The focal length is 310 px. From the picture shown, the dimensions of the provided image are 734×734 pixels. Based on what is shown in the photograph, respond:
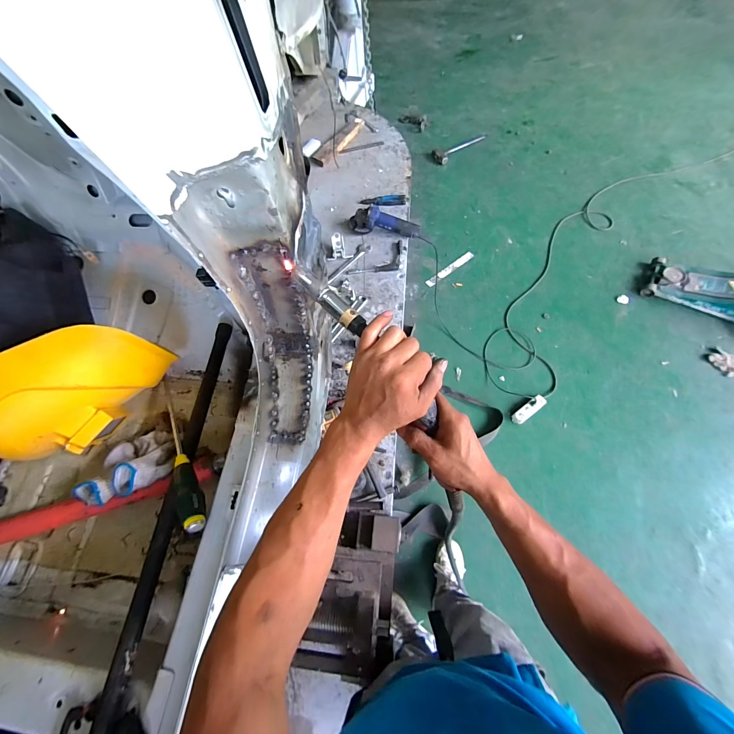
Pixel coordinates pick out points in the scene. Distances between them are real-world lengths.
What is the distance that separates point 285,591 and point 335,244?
123.0cm

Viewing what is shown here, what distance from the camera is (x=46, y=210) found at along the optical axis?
0.697 metres

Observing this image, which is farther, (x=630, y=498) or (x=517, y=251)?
(x=517, y=251)

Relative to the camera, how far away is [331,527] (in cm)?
31.3

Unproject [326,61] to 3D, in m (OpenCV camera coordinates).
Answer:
(-0.144, -1.080, 1.099)

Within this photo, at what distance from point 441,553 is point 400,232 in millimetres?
1290

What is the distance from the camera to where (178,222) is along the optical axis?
0.281 meters

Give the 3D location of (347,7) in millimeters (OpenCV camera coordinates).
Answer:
(-119, -2235, 1933)

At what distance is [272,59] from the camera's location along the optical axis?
28.6cm

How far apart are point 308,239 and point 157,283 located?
1.575 feet

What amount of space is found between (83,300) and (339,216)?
1.029 metres

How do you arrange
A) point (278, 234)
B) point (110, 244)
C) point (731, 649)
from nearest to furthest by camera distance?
point (278, 234) → point (110, 244) → point (731, 649)

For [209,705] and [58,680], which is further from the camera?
[58,680]

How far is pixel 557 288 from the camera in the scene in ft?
5.871

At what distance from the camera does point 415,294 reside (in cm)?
184.7

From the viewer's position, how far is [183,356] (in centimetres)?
68.3

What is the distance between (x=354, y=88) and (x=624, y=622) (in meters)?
2.839

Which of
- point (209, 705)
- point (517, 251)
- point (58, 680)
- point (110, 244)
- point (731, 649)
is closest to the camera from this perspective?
point (209, 705)

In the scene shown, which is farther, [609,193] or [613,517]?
[609,193]

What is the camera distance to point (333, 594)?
57.9 cm

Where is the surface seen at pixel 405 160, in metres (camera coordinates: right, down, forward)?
(0.195, -1.035, 1.558)

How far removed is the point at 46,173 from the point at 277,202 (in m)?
0.739

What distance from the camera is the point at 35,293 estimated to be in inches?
25.45
